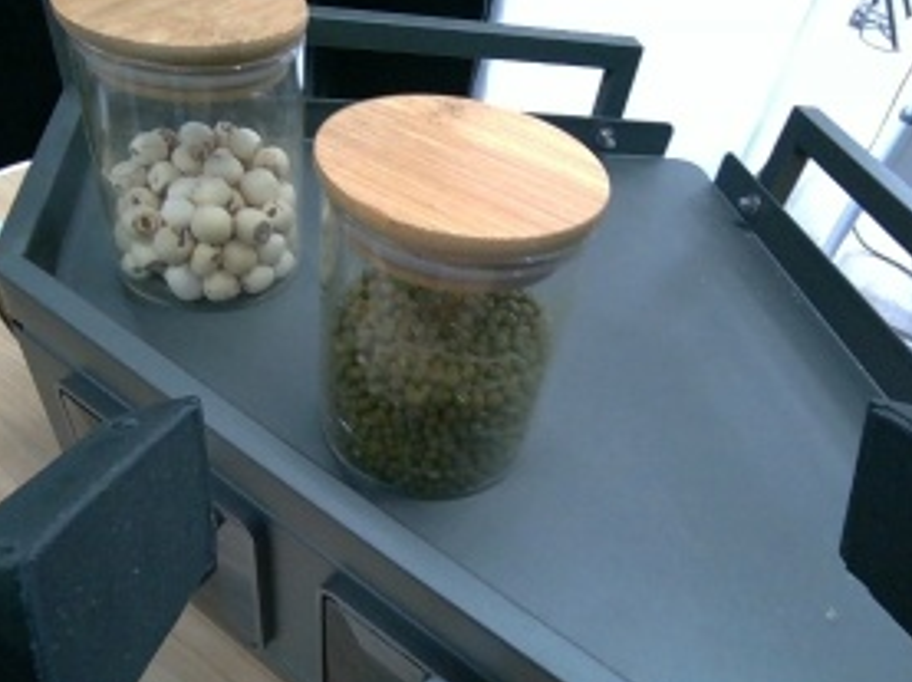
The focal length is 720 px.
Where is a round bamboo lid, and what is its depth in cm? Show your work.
Pixel: (465, 179)
Edges: (324, 179), (607, 179)
Size in the image = 607 - 324 = 283 px
Physical size ≈ 6.2 cm
Distance = focal length * physical size / size in the image = 720 * 6.2 / 283 = 15.8 cm
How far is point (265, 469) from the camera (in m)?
0.171
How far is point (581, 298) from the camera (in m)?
0.270
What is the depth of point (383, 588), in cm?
17.0
